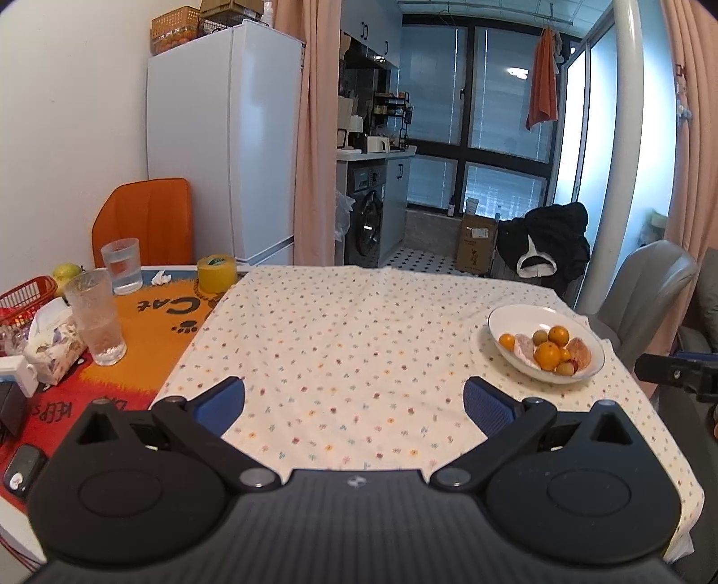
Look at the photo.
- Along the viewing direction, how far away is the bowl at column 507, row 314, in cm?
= 52
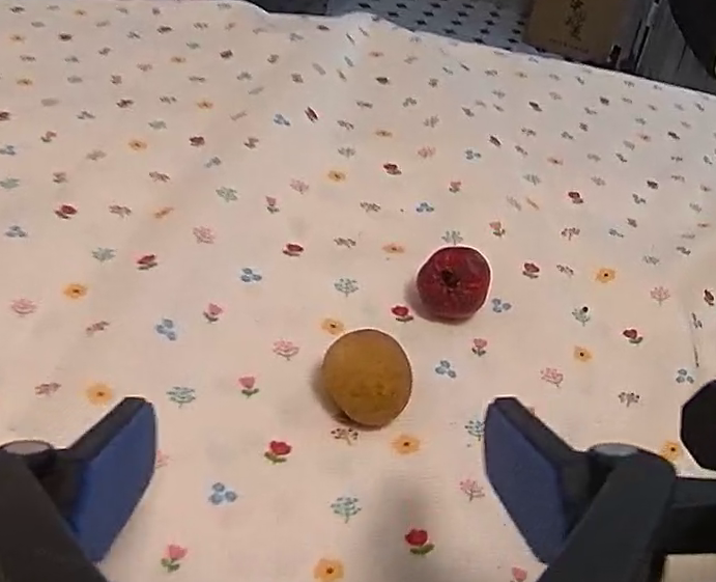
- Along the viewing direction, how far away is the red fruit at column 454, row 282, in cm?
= 26
